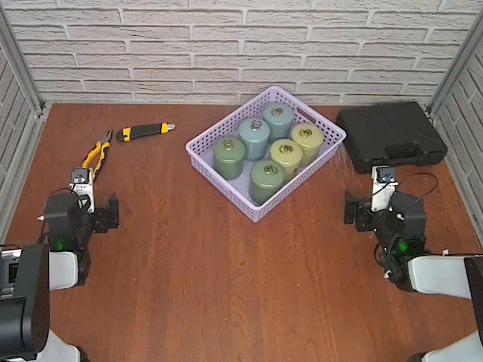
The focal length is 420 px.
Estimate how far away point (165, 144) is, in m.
1.146
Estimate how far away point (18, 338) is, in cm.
45.1
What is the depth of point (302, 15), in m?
1.042
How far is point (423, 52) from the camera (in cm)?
112.7
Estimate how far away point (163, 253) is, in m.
0.940
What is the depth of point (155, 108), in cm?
122.5
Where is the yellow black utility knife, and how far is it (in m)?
(140, 129), 1.154 m
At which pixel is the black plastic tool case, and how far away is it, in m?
(386, 135), 1.097 m
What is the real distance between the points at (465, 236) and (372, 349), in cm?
37.0
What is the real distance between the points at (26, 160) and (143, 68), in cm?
40.3
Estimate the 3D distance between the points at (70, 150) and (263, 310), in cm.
64.3
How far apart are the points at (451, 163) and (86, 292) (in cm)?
100.7
